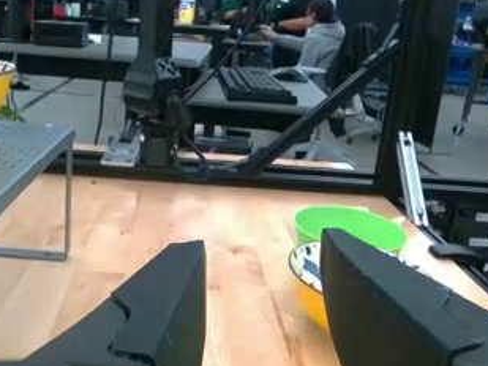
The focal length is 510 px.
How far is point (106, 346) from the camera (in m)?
0.061
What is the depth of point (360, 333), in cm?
8.4
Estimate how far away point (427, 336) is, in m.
0.063
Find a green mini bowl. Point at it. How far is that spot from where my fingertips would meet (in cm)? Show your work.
Where the fingertips would meet: pixel (258, 247), depth: about 11.0 cm
Green mini bowl: pixel (370, 226), depth: about 58.0 cm
Forward = object depth - fingertip depth = 58.0 - 11.0 = 47.0 cm
Right of the fingertips: about 17.1 cm
Down from the fingertips: about 5.8 cm
Straight-line distance = sqrt(forward^2 + right^2 + down^2) = sqrt(47.0^2 + 17.1^2 + 5.8^2) = 50.3 cm
